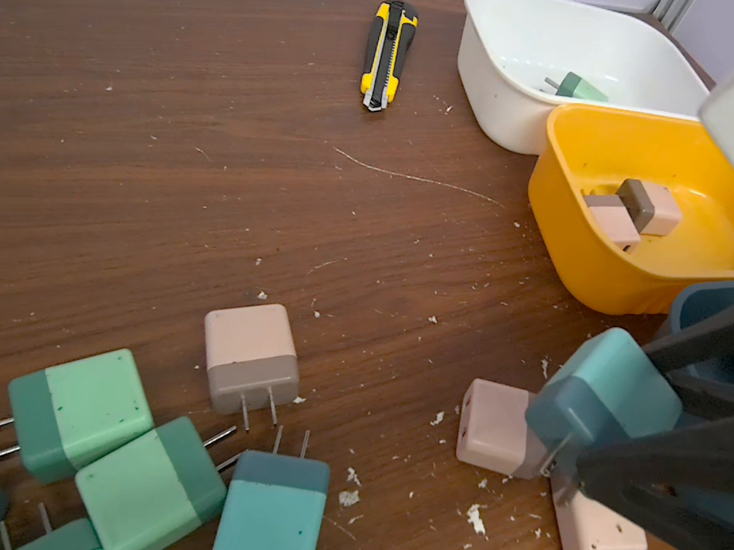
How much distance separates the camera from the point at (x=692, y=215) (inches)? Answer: Around 16.8 inches.
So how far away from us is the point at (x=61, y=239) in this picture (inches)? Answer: Around 12.1 inches.
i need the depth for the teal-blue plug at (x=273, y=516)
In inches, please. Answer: Around 8.5 inches.
